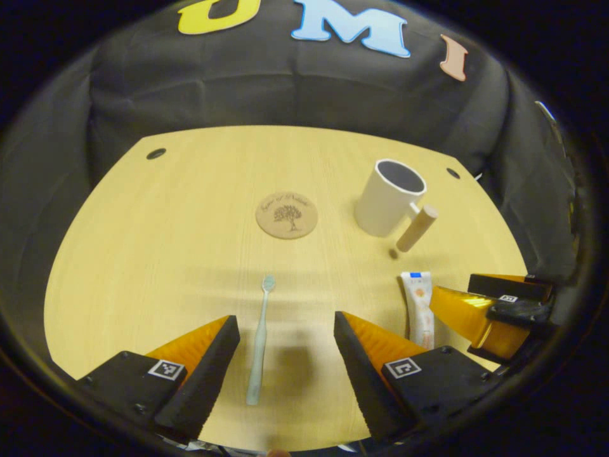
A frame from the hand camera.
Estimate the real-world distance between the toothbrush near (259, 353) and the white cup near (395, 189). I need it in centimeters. About 27 cm
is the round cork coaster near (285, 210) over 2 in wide Yes
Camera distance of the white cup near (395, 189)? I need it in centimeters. About 22 cm
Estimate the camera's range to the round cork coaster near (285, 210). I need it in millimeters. About 309 mm
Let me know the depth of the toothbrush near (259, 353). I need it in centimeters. About 19 cm
